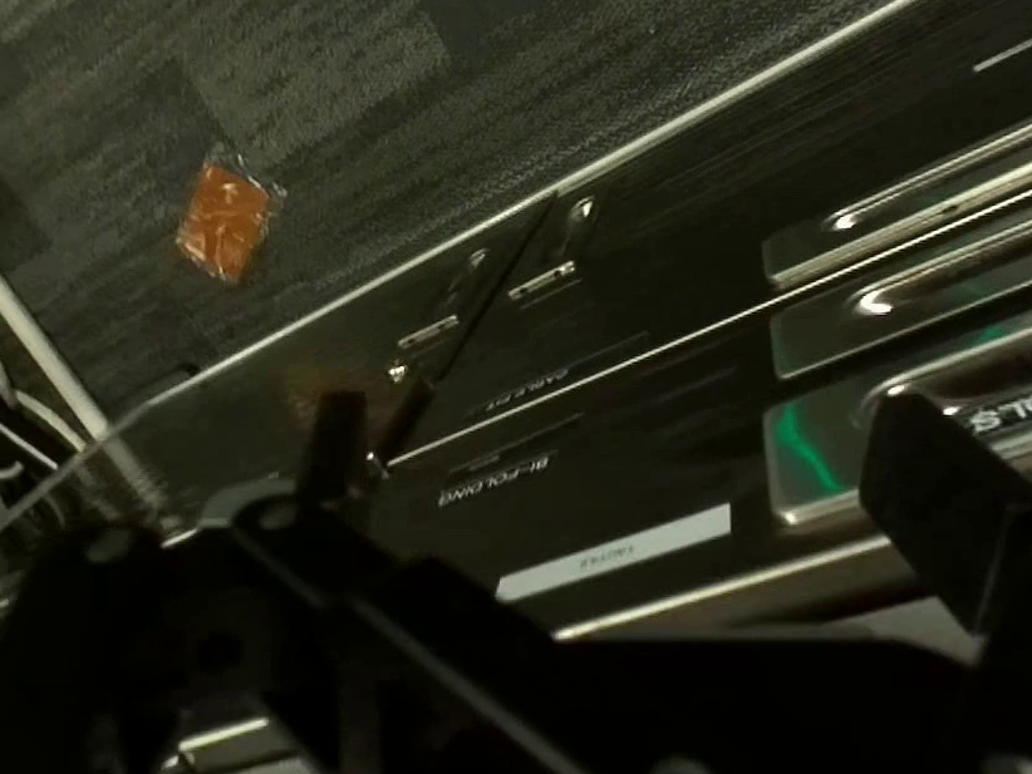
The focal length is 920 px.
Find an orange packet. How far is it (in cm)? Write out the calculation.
Location: (226, 223)
Edge pixels: (190, 195), (267, 234)
Span in the image = √((267 - 190)² + (234 - 195)²) = 86 px
Real span ≈ 11.1 cm
Depth = focal length × real span / span in the image = 920 × 11.1 / 86 = 118.7 cm
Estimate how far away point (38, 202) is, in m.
1.238
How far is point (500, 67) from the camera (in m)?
1.010
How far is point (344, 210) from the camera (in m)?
1.129
